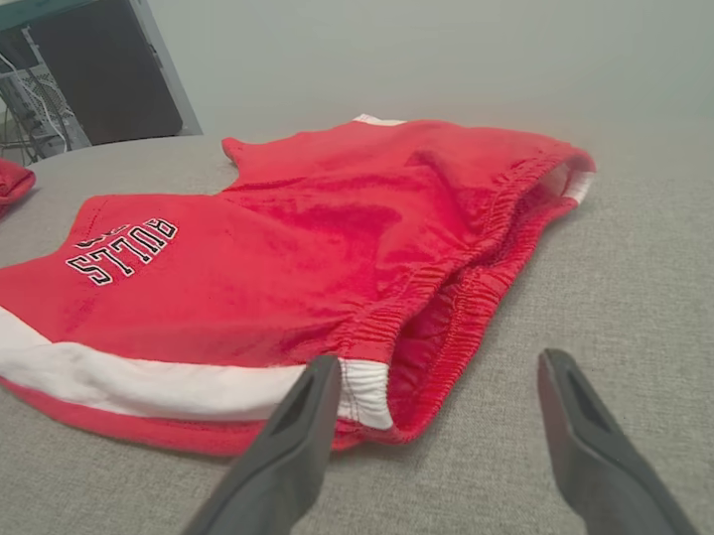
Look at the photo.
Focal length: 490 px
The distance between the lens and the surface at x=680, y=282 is 7.9 in.
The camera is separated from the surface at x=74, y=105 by 56.2 in.
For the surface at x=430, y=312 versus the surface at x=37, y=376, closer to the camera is the surface at x=430, y=312.
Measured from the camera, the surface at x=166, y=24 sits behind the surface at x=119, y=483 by 26.9 in.
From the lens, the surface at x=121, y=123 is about 63.1 in away.
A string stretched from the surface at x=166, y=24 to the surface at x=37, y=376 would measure 31.3 in.
